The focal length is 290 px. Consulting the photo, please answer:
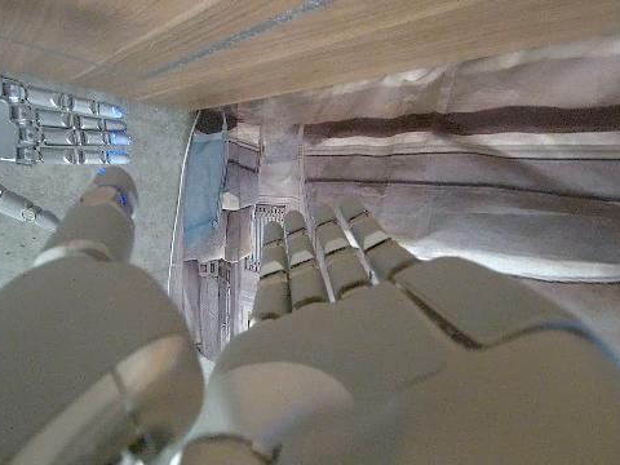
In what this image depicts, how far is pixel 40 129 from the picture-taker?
1.022 feet

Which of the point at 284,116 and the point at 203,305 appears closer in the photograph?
the point at 284,116

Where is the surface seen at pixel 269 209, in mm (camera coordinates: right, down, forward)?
(-117, -57, 800)

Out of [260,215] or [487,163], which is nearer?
[487,163]

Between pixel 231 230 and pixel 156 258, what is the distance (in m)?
0.296

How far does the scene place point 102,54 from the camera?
51.0cm

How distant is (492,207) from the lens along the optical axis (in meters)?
0.465

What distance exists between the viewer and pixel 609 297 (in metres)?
0.406

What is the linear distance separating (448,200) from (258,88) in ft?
1.542

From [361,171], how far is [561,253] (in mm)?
315

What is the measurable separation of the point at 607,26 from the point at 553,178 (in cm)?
17.0

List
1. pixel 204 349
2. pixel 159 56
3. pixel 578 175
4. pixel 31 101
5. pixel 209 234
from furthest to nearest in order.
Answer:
1. pixel 204 349
2. pixel 209 234
3. pixel 159 56
4. pixel 578 175
5. pixel 31 101

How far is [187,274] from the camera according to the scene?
1.009m

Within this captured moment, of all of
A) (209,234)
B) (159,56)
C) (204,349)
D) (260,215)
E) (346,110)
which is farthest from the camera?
(204,349)

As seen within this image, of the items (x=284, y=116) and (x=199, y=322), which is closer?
(x=284, y=116)

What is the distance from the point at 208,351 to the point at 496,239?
3.179 ft

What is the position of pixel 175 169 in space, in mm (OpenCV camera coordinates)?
(-455, -192, 935)

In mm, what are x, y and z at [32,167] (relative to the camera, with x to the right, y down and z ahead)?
(-708, -153, 681)

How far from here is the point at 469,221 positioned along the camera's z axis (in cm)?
47.5

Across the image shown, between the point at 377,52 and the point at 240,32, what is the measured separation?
214 millimetres

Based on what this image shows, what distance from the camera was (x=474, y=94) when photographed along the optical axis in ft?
1.605

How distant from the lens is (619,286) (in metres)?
0.404

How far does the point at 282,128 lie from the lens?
72.8 centimetres
